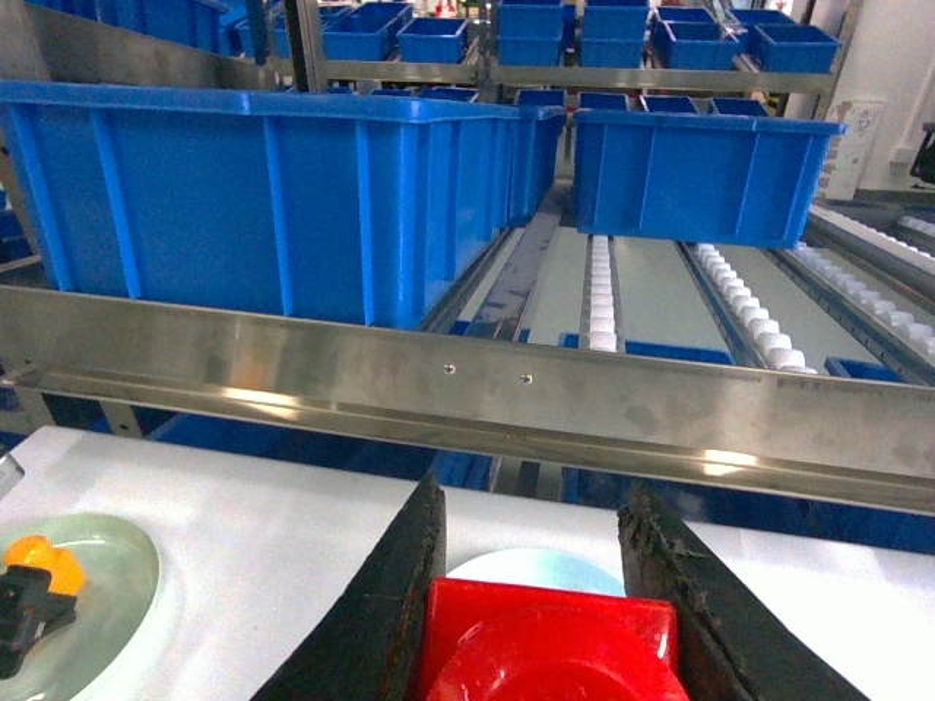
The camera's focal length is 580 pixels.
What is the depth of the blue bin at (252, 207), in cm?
42.2
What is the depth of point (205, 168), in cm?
40.7
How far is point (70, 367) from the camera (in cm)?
51.1
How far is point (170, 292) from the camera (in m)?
0.459
